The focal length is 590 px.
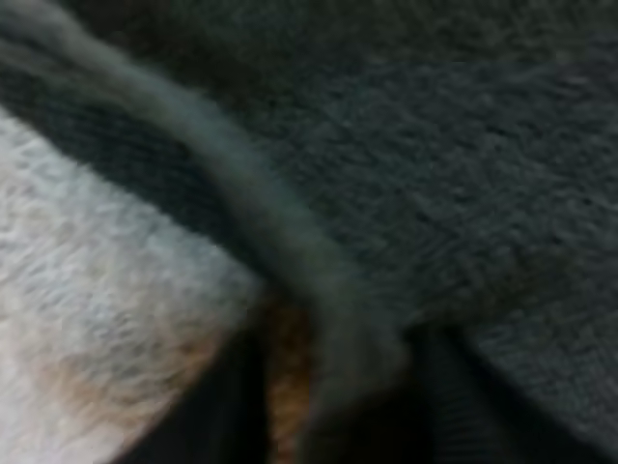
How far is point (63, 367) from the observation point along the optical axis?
0.407ft

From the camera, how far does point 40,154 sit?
11.8 centimetres

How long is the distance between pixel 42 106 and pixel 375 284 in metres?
0.074

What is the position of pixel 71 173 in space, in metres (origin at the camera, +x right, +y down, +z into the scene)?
(-0.049, -0.013, 0.118)

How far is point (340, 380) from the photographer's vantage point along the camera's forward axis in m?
0.116

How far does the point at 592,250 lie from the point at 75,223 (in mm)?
100

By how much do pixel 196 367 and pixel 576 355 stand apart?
0.074m

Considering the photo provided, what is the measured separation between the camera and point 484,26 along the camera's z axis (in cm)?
10.3

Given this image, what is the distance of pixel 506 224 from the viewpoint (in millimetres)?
109

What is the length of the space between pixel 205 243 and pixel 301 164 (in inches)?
0.98

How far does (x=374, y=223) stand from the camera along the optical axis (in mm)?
113

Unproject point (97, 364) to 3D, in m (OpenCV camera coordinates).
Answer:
(-0.046, 0.026, 0.123)

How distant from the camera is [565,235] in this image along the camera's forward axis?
108mm

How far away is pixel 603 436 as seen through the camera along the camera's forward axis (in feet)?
0.355

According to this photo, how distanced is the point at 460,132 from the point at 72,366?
3.59 inches

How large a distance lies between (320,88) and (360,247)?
0.031m

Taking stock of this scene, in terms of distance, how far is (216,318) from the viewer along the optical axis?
119 millimetres

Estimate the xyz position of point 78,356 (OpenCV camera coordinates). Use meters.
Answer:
(-0.049, 0.024, 0.123)
